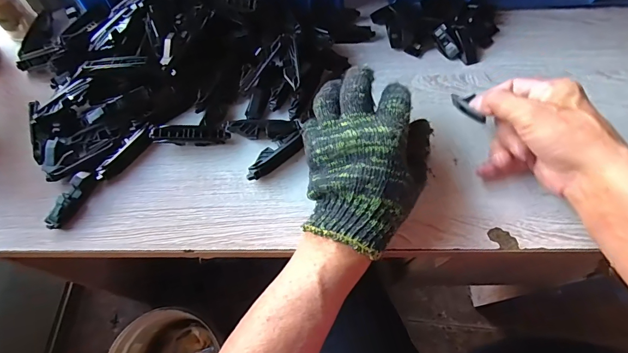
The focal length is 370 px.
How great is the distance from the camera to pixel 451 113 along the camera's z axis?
1.420ft

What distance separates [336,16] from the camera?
0.462 metres

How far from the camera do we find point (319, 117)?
34.1 cm

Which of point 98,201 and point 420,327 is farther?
point 420,327

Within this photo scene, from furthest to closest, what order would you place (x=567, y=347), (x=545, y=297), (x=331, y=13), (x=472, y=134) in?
(x=545, y=297) > (x=567, y=347) > (x=331, y=13) > (x=472, y=134)

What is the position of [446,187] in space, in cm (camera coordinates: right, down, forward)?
(13.1, 1.1, 39.3)

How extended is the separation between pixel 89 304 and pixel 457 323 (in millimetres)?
1021

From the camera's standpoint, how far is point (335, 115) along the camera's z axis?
338mm

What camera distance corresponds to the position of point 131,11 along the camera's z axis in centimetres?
38.6

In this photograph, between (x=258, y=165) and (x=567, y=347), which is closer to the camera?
(x=258, y=165)

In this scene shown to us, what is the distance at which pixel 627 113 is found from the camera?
0.427m

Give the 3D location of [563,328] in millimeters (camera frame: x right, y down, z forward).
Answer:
(613, 379, 993)

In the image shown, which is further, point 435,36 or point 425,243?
point 435,36

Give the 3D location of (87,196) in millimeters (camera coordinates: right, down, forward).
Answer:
(-237, 21, 368)

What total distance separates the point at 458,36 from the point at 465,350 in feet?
2.927

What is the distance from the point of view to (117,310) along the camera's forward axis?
1.025 meters

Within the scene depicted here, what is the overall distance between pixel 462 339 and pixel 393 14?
919 mm

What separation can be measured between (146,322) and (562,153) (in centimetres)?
90.5

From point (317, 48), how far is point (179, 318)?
85.0 cm

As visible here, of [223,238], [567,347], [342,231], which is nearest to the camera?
[342,231]

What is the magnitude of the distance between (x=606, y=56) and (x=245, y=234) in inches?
17.91

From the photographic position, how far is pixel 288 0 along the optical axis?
44.3 centimetres

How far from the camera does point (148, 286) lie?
1003 mm
